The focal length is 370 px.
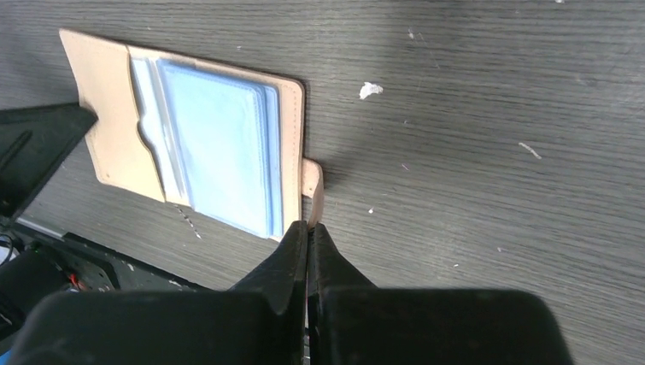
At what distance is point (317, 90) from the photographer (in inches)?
6.39

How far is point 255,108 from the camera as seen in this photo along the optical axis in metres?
0.174

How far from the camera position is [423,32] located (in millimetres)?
133

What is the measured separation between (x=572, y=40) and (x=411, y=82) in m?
0.052

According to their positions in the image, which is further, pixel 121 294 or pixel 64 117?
pixel 64 117

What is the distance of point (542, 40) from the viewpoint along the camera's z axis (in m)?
0.120

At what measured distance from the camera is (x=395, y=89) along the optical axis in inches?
5.82

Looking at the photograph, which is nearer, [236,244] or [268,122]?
[268,122]

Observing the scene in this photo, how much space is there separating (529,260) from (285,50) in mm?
141

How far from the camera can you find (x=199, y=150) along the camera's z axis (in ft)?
0.679

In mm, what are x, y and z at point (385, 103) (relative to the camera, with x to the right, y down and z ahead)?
(26, -33, 153)

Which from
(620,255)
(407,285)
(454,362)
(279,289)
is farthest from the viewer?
(407,285)

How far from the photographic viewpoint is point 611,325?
0.165 meters

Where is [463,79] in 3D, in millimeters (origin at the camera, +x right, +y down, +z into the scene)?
(51, -37, 136)

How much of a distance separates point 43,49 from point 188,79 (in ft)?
0.395

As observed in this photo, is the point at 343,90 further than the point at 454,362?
Yes

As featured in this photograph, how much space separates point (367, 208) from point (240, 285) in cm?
11.3

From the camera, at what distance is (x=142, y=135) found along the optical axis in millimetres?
224

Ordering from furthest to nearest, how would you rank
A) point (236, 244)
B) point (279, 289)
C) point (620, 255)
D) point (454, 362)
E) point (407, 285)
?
point (236, 244) → point (407, 285) → point (620, 255) → point (279, 289) → point (454, 362)

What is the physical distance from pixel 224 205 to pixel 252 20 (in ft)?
0.369

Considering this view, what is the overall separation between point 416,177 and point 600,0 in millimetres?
86

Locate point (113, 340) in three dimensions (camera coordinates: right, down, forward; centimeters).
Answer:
(-1.8, 1.4, 3.1)

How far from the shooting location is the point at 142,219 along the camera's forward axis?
291 millimetres
